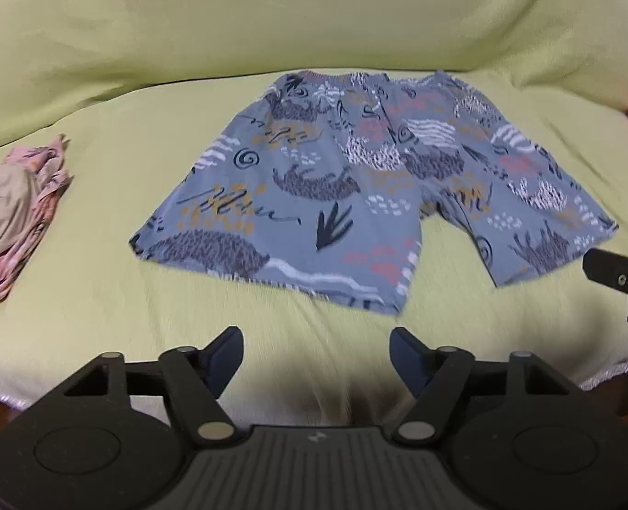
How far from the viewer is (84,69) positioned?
521 mm

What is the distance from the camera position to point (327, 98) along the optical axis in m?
0.469

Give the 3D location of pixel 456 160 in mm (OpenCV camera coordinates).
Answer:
(172, -115, 379)

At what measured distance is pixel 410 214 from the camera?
1.061ft

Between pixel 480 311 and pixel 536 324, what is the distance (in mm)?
64

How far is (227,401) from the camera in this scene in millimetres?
243

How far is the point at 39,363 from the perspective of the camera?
0.263 metres

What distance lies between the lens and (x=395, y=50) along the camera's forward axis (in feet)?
1.836

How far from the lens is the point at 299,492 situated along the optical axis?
4.6 centimetres

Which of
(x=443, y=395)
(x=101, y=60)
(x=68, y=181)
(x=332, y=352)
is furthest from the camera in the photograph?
(x=101, y=60)

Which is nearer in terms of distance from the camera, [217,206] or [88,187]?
[217,206]

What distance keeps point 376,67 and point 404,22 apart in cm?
11.3

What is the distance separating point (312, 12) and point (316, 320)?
52.9cm

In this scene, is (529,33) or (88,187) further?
(529,33)

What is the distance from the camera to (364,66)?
591 millimetres

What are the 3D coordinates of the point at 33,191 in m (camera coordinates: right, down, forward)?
(-0.442, -0.099, 0.396)

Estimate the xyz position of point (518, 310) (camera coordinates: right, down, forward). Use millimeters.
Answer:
(191, 53, 276)

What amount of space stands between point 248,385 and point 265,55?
572mm

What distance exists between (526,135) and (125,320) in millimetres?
632

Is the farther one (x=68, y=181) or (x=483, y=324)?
(x=68, y=181)

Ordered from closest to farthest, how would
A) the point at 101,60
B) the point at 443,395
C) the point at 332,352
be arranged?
the point at 443,395, the point at 332,352, the point at 101,60

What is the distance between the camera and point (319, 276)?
0.289 metres

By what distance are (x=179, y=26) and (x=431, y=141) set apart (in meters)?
0.495
